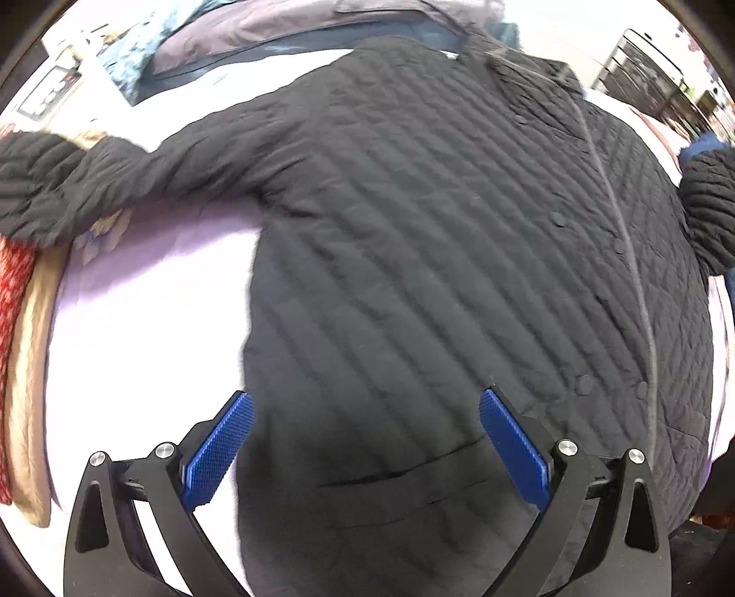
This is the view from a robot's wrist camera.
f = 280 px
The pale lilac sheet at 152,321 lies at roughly 21.1 centimeters from the camera.
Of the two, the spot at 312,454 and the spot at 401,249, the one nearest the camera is the spot at 312,454.
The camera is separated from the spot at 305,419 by 15.2 centimeters.
